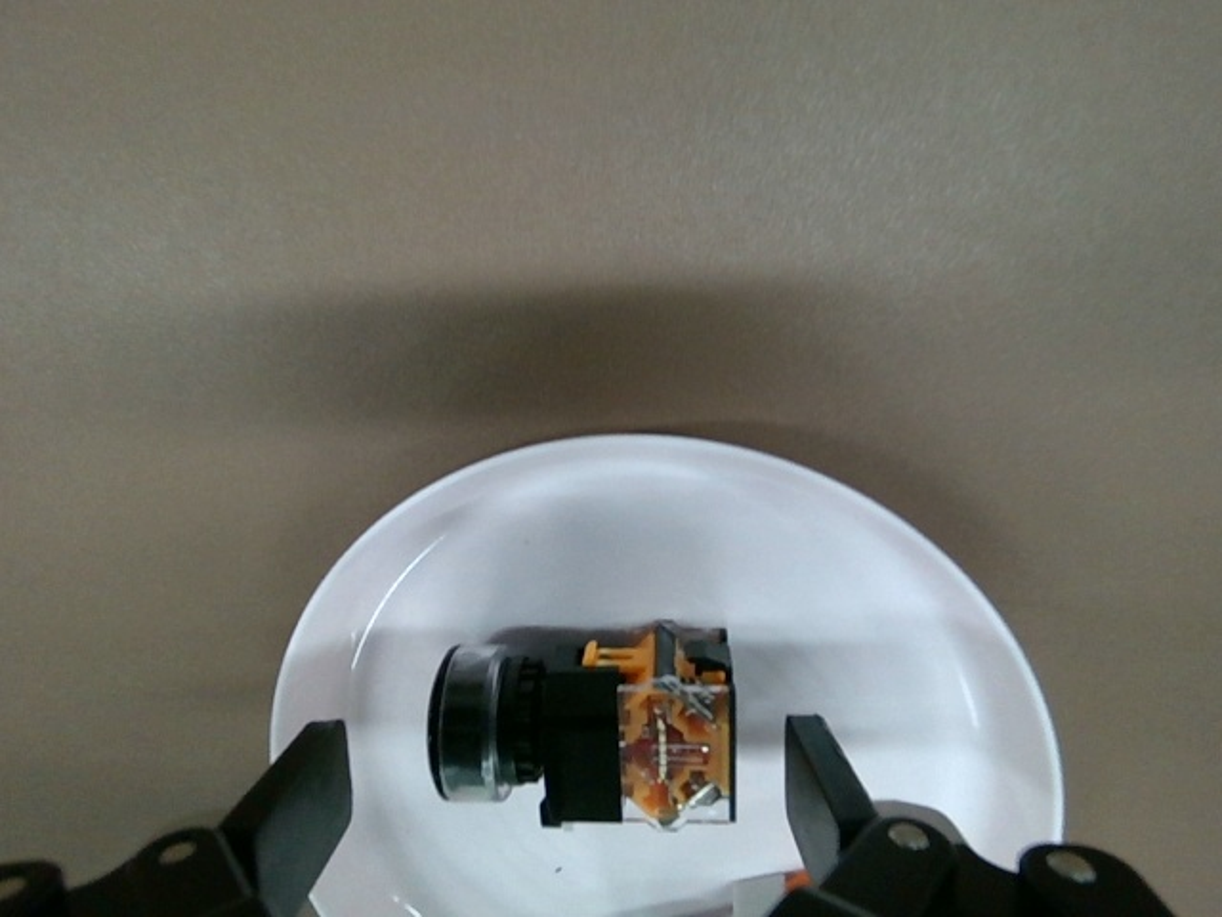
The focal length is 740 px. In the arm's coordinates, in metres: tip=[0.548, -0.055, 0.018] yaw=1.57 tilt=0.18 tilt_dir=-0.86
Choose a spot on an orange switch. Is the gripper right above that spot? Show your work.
Orange switch: pixel (583, 738)
Where the gripper would land: (566, 730)
Error right in the image ≈ 0.005 m
Error up in the image ≈ 0.002 m
Image right, in the arm's axes = (cos(yaw), sin(yaw)) = (cos(1.57), sin(1.57)) = (0.001, 1.000)
Image up, in the arm's axes = (-sin(yaw), cos(yaw)) = (-1.000, 0.001)
Move = error right · image right + error up · image up = 0.005 · (0.001, 1.000) + 0.002 · (-1.000, 0.001) = (-0.002, 0.005) m
New position = tip + move = (0.548, -0.055) + (-0.002, 0.005) = (0.546, -0.050) m
Length of the move = √((-0.002)² + 0.005²) = 0.005 m
Lined up (within 0.02 m)? 0.005 < 0.02, so yes
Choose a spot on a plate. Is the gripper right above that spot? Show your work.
Plate: pixel (879, 574)
Where the gripper would land: (566, 730)
Error right in the image ≈ 0.069 m
Error up in the image ≈ 0.032 m
Image right, in the arm's axes = (cos(yaw), sin(yaw)) = (cos(1.57), sin(1.57)) = (0.001, 1.000)
Image up, in the arm's axes = (-sin(yaw), cos(yaw)) = (-1.000, 0.001)
Move = error right · image right + error up · image up = 0.069 · (0.001, 1.000) + 0.032 · (-1.000, 0.001) = (-0.032, 0.069) m
New position = tip + move = (0.548, -0.055) + (-0.032, 0.069) = (0.516, 0.014) m
Length of the move = √((-0.032)² + 0.069²) = 0.076 m
Lined up (within 0.02 m)? 0.076 ≥ 0.02, so no
